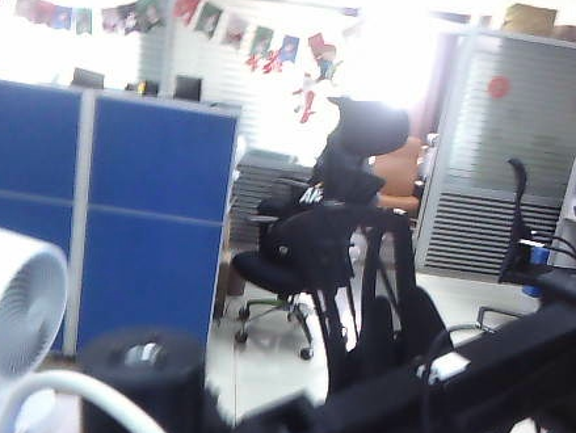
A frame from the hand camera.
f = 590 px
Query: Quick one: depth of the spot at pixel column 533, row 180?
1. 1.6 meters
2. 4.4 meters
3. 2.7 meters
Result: 2
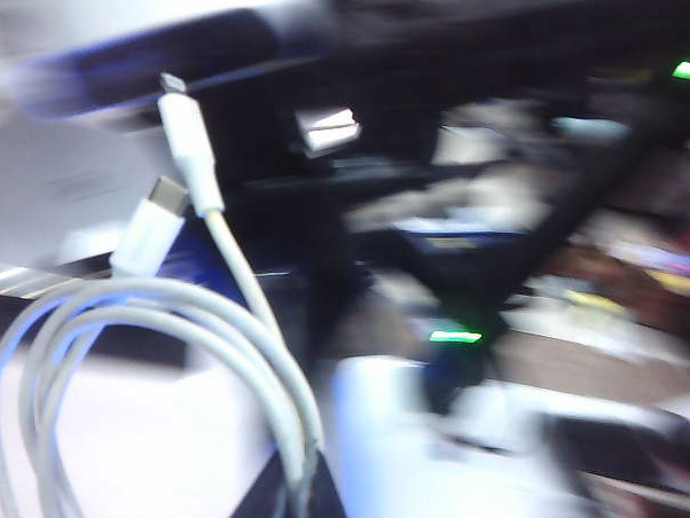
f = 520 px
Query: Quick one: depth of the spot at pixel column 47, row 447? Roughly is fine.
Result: 0.1 meters.
